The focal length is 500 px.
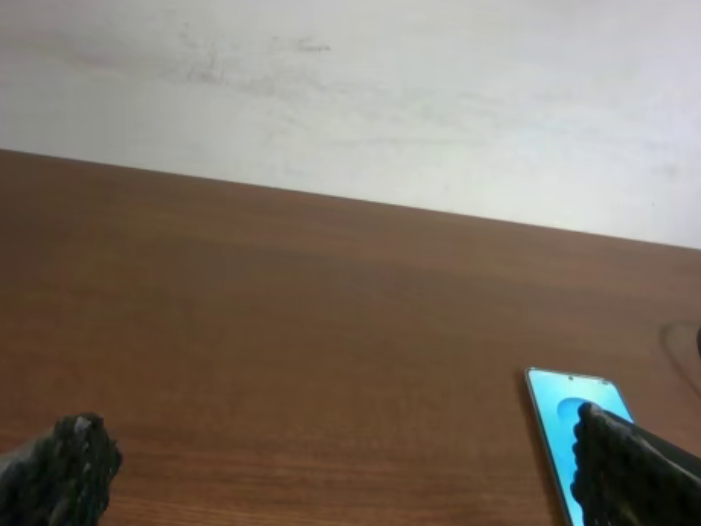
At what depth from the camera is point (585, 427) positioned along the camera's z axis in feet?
0.307

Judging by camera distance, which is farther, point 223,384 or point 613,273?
point 613,273

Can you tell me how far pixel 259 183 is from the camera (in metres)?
0.610

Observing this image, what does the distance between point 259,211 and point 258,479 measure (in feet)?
1.101

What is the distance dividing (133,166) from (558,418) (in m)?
0.536

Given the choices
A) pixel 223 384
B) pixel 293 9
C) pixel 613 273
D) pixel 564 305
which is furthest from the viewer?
pixel 613 273

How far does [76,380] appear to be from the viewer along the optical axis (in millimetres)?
310

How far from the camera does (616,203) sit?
0.619 metres

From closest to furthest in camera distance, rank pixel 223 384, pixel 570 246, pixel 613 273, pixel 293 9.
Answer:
pixel 223 384 < pixel 293 9 < pixel 613 273 < pixel 570 246

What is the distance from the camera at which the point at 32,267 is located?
0.402m

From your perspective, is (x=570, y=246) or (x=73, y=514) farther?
(x=570, y=246)

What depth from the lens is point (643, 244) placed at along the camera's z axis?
0.633m

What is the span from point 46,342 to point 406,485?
0.839 ft

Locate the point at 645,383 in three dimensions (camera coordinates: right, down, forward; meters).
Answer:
(0.235, 0.096, 0.393)

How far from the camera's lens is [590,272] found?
0.547m

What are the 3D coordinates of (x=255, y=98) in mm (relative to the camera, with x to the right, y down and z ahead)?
(-108, -186, 559)

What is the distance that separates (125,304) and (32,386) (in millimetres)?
94

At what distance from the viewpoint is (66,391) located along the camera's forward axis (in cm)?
30.2

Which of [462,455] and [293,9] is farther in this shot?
[293,9]

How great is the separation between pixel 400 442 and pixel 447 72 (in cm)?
40.5

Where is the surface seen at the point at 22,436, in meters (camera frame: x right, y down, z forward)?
(-0.182, 0.096, 0.270)

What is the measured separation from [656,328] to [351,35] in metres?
0.422

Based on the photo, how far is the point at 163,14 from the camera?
20.36 inches
